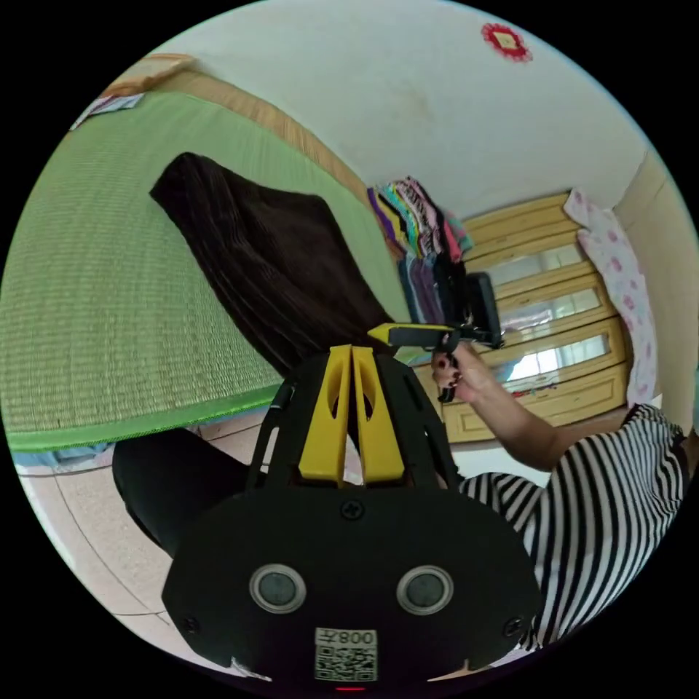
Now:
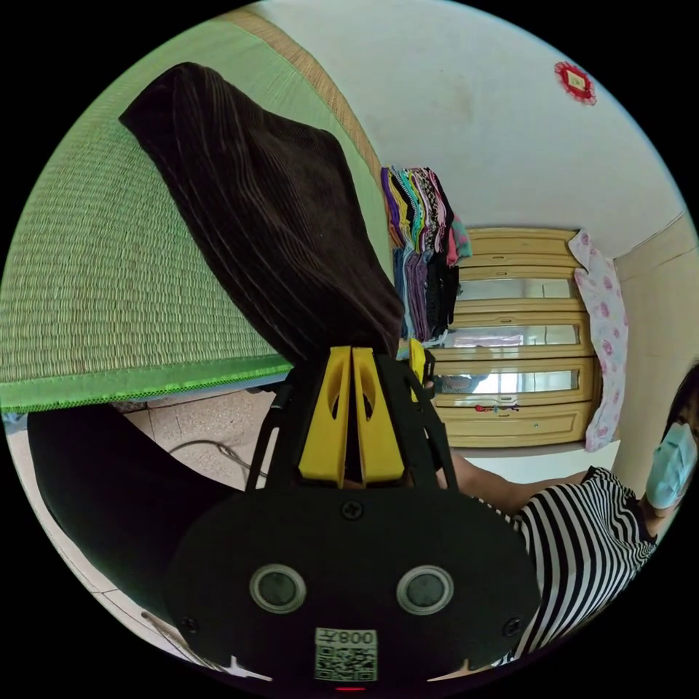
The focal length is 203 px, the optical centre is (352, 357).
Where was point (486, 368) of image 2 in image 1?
[519, 351]
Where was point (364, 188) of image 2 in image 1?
[354, 216]
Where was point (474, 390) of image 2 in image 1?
[510, 377]
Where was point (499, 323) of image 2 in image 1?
[520, 305]
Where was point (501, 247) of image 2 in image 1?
[501, 229]
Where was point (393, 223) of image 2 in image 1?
[390, 238]
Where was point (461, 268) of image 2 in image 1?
[467, 261]
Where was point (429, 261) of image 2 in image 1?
[435, 263]
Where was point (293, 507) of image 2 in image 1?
on the gripper
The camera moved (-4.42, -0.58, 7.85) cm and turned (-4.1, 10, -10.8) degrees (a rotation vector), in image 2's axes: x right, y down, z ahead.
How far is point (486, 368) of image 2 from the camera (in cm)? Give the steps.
Same point in image 1: (519, 351)
Lens distortion: too large to triangulate
Depth by eye ≈ 150.8 cm
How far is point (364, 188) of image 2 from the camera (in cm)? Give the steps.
Same point in image 1: (354, 216)
Lens distortion: too large to triangulate
Depth by eye ≈ 56.2 cm
